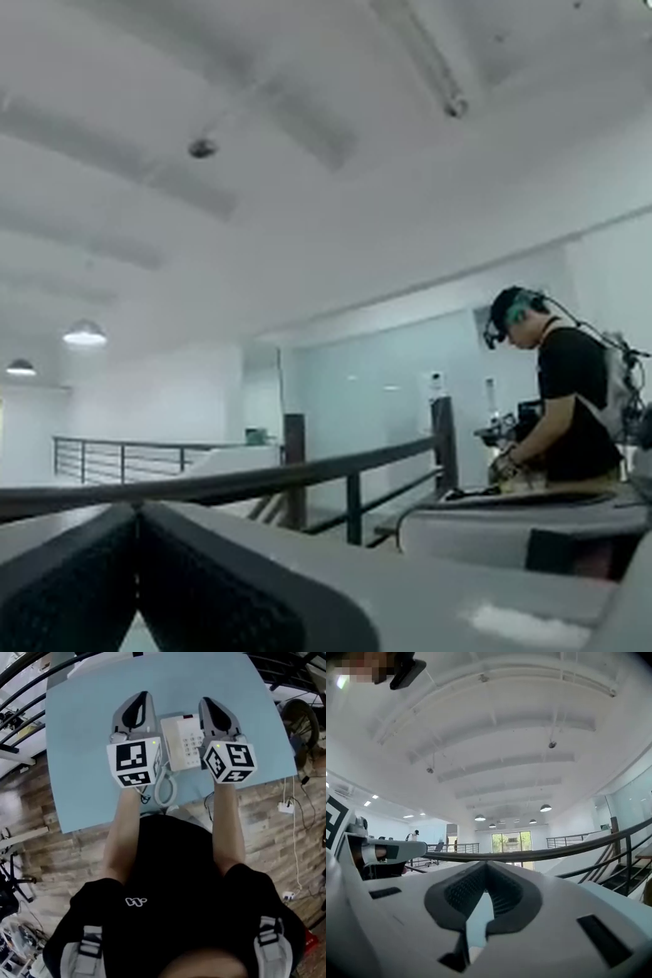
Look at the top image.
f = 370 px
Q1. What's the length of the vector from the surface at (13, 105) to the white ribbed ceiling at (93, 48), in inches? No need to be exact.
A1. About 37 inches

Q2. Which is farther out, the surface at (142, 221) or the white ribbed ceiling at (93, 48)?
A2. The surface at (142, 221)

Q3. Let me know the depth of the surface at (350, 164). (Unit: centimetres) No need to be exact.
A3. About 372 centimetres

